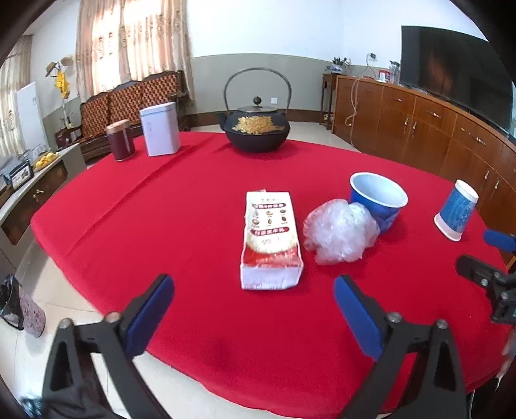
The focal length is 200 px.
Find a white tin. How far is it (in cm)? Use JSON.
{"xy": [160, 130], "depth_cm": 38.9}
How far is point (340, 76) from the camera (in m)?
1.574
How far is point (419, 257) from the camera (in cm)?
18.2
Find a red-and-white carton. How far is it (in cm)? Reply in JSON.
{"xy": [270, 239], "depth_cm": 17.6}
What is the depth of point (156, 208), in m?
0.266
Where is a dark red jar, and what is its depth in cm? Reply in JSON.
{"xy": [120, 140], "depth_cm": 40.0}
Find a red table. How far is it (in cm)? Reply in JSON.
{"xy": [181, 222], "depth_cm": 24.1}
